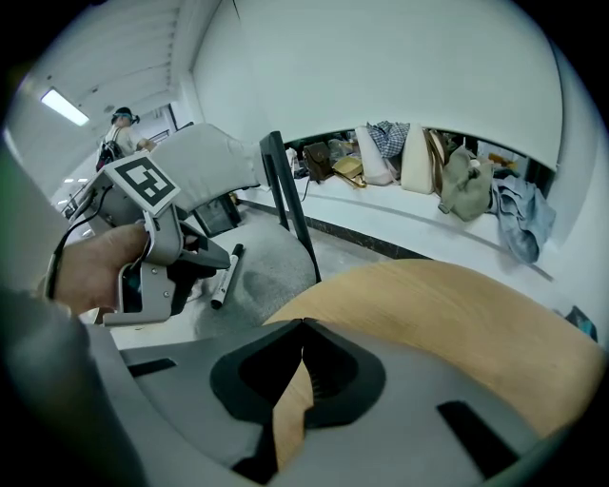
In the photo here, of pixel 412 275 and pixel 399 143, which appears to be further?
pixel 399 143

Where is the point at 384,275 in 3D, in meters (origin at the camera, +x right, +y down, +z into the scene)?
(0.102, 0.036, 0.164)

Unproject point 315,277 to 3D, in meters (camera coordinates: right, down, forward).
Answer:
(0.018, 0.047, 0.218)

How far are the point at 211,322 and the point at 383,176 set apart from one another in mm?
700

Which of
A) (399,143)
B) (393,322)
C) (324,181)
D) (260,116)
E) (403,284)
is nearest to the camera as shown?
(393,322)

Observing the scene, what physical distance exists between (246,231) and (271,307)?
25.2cm

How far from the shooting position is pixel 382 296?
145mm

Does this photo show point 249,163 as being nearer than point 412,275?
No

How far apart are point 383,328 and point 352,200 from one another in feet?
2.24

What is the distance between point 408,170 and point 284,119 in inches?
38.14

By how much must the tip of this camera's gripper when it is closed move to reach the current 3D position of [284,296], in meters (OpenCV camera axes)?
(-0.019, 0.013, 0.079)

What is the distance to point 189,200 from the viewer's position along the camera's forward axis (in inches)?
15.78

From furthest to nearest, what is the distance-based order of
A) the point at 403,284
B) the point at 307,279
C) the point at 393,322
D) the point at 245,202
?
1. the point at 245,202
2. the point at 307,279
3. the point at 403,284
4. the point at 393,322

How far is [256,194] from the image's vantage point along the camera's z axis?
1.50 m

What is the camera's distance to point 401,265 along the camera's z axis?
16.8 cm

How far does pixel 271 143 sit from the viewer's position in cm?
20.7

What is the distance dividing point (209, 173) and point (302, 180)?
1.942ft

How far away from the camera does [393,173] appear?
0.50m

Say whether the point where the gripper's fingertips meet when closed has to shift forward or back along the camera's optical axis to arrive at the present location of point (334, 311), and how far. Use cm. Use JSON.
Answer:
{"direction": "forward", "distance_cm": 3.9}

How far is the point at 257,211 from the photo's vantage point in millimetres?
1649

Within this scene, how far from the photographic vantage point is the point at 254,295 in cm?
19.3

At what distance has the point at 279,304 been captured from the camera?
0.578ft

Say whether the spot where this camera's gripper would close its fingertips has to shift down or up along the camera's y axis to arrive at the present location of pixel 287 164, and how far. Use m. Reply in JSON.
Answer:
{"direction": "up", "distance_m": 0.194}

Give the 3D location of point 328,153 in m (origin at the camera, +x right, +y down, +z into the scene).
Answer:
(0.143, -0.527, 0.724)

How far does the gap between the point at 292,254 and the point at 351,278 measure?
4.51 inches

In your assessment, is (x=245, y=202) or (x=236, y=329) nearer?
(x=236, y=329)

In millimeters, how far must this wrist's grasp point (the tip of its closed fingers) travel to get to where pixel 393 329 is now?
99
